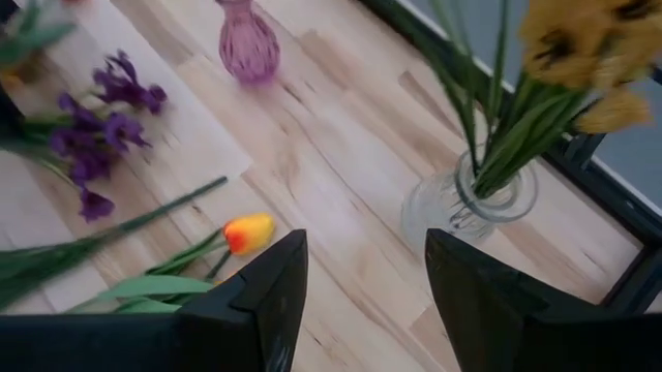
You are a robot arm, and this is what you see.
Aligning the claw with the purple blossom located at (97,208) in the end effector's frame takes 9.5 inches left and 3.0 inches down.
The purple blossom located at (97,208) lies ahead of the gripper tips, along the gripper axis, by 7.7 inches.
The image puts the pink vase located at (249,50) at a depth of 12.6 inches.
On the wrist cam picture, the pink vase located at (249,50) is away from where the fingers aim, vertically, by 2.6 inches up.
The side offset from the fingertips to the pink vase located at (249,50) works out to 3.7 inches left.
